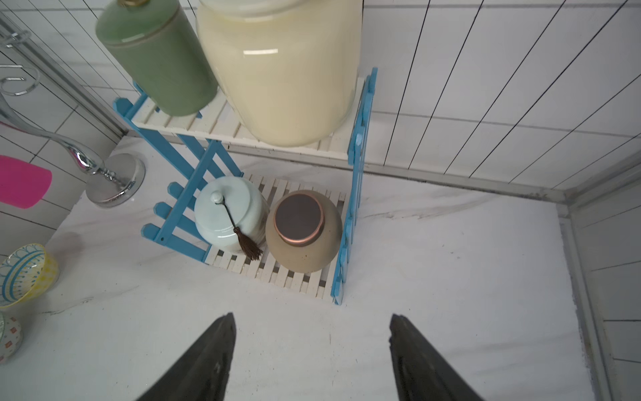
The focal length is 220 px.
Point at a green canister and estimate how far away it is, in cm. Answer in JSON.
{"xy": [143, 29], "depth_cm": 19.4}
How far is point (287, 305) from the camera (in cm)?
42.5
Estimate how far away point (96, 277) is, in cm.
49.8
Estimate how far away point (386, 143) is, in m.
0.487
